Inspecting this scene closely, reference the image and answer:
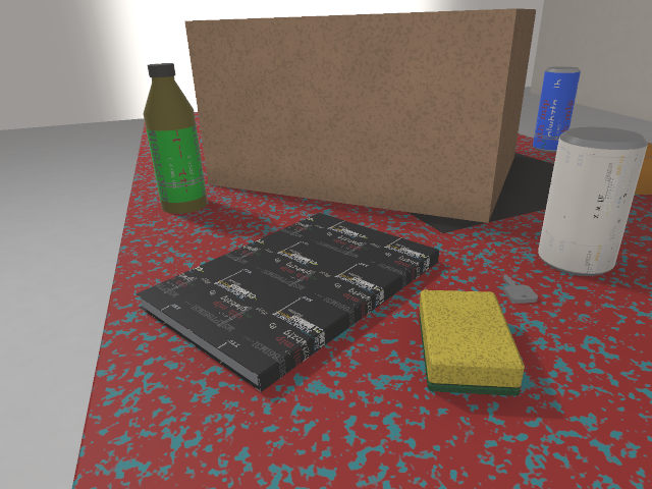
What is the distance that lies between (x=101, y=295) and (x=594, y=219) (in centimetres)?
156.2

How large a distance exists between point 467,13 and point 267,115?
0.265 meters

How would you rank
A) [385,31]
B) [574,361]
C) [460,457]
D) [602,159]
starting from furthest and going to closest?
[385,31] > [602,159] > [574,361] > [460,457]

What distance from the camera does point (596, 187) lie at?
1.264ft

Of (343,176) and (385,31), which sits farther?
(343,176)

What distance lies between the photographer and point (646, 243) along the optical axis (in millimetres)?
477

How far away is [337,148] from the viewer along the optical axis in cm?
57.8

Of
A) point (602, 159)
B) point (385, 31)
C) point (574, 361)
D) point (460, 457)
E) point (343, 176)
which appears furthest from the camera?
point (343, 176)

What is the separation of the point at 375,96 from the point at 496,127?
0.138m

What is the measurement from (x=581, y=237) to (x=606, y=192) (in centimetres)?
4.4

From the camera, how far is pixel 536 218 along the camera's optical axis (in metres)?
0.545

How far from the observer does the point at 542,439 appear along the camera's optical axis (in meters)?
0.263

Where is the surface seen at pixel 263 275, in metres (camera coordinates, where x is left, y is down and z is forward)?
(0.056, 0.028, 0.413)

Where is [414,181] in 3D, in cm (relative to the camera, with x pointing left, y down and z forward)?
(-10.5, -7.4, 55.3)

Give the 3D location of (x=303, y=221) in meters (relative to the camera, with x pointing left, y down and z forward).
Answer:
(0.026, -0.026, 0.522)

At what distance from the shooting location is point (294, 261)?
17.17 inches

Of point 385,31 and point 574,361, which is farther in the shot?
point 385,31

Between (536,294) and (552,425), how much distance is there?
0.142 metres

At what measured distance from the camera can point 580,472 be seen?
0.243 meters

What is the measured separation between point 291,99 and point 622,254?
40.3cm

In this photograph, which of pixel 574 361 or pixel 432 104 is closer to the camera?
pixel 574 361

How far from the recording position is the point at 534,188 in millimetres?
633

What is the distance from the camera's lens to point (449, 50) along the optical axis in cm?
47.9
